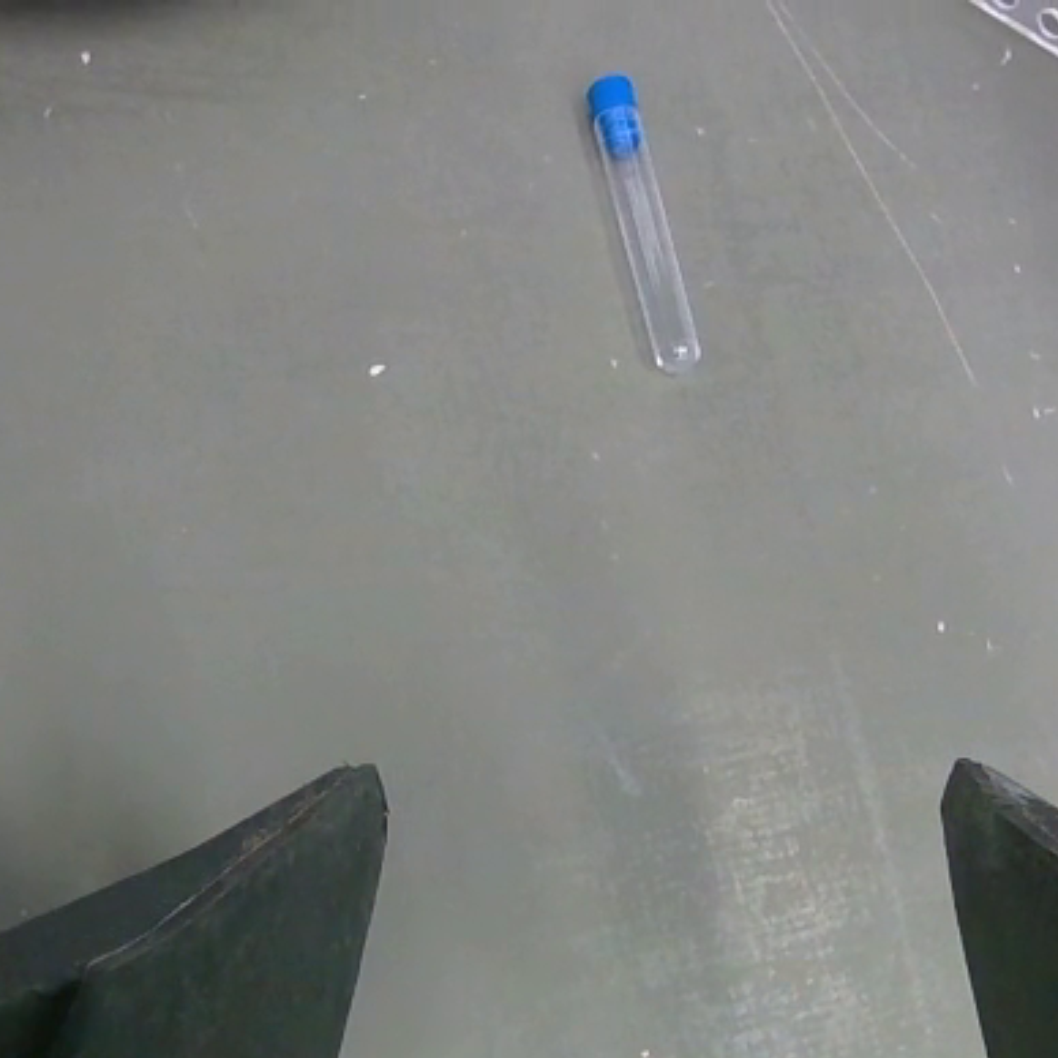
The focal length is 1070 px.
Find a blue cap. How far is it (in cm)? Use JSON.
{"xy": [612, 94], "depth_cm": 29.3}
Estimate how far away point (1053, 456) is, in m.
0.324
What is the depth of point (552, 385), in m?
0.284
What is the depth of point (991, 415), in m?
0.321
